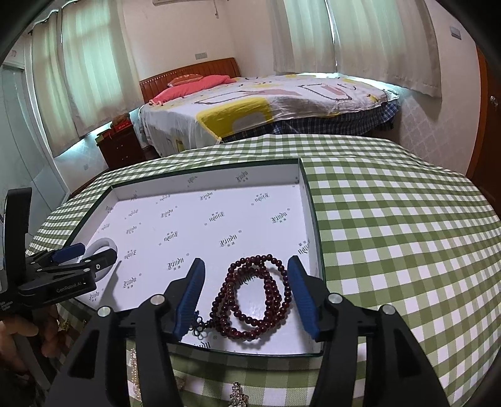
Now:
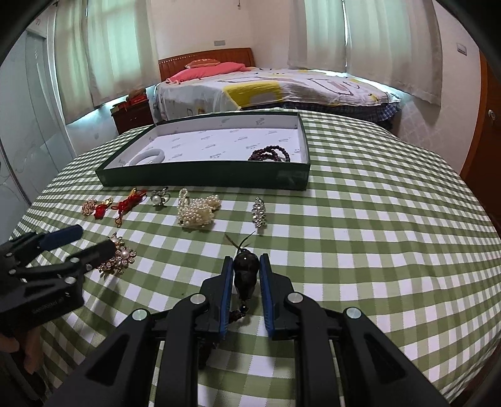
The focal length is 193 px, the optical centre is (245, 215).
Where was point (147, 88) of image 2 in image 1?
[131, 112]
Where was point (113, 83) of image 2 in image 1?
[96, 110]
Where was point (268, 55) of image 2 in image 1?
[252, 63]
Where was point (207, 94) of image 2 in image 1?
[181, 123]
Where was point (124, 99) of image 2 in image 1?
[109, 126]
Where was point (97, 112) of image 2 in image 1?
[83, 142]
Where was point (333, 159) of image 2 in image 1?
[360, 253]
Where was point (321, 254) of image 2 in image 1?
out of view
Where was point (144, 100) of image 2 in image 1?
[128, 125]
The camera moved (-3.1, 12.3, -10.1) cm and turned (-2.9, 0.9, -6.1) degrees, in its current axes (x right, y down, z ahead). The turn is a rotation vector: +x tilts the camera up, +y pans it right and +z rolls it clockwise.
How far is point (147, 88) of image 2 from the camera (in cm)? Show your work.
In image 1: (131, 112)
Lens distortion: too large to triangulate
Estimated depth ≈ 176.7 cm
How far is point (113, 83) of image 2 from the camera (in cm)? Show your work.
In image 1: (96, 110)
Lens distortion: too large to triangulate
Estimated depth ≈ 147.1 cm
